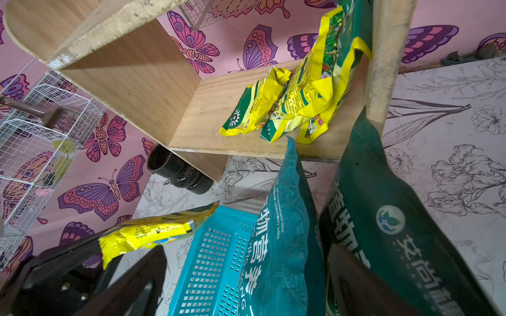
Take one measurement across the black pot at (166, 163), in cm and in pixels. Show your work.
Actual size ~ 9.5 cm
Opposite edges: (150, 154), (178, 173)
Size in the image = sqrt((178 - 150)**2 + (173 - 154)**2) = 34 px
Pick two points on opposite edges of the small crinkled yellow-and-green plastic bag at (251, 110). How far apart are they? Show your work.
Actual size ~ 11.8 cm
Opposite edges: (237, 134), (278, 68)
Size in the image = sqrt((278 - 237)**2 + (134 - 68)**2) = 78 px
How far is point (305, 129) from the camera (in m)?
0.264
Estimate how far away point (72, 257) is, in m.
0.163
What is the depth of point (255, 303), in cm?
15.5
